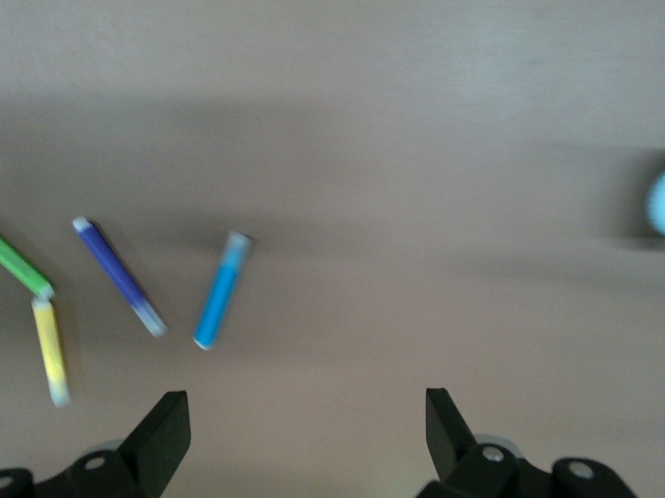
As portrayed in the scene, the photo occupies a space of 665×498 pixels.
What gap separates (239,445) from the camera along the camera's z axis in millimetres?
481

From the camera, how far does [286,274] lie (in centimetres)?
39.4

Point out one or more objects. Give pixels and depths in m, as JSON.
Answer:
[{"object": "blue marker", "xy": [220, 289], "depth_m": 0.392}]

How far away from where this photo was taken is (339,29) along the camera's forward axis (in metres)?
0.314

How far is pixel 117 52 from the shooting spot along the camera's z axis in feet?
1.066

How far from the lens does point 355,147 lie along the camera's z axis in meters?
0.347

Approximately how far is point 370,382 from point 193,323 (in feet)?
0.654

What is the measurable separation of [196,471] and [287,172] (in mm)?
398

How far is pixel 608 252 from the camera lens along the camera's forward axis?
37.3 cm

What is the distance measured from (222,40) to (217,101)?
1.83 inches

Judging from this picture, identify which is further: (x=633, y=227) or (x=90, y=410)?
(x=90, y=410)

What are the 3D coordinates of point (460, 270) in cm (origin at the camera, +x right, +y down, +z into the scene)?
(12.1, 1.9, 38.5)

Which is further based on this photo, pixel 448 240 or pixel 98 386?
pixel 98 386

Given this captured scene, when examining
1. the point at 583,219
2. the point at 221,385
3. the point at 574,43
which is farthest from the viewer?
the point at 221,385

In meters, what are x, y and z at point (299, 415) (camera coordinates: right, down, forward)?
(-0.040, 0.190, 0.460)

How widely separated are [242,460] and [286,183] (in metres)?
0.351

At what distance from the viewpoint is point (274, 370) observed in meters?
0.438

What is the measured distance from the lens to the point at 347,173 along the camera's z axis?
0.355 meters
